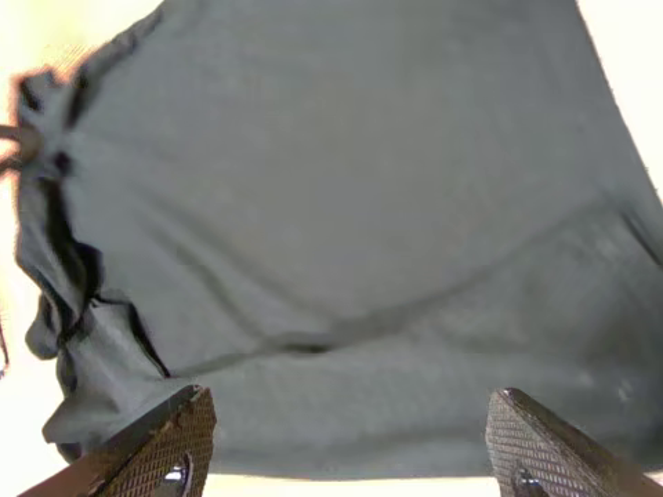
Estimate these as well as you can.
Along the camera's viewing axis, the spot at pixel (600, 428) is 20.2 centimetres out.
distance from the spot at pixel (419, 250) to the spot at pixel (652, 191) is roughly 11.0 centimetres
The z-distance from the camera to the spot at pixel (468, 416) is 23.7 centimetres.
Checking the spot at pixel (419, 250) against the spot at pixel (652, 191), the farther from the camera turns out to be the spot at pixel (419, 250).
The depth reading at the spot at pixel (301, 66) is 28.1 centimetres.
